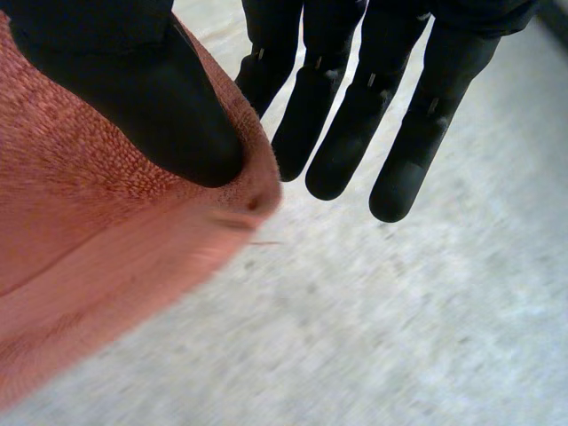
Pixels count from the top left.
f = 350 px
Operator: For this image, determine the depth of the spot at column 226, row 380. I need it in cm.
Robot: Around 46.9 centimetres.
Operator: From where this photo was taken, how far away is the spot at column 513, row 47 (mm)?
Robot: Around 820 millimetres.
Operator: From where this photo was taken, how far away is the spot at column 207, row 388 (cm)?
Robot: Around 46.0 centimetres.
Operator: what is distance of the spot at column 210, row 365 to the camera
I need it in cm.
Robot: Around 46.9 centimetres.
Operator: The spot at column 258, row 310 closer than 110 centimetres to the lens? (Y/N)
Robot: Y.
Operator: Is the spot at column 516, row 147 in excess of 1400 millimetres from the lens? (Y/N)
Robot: N.
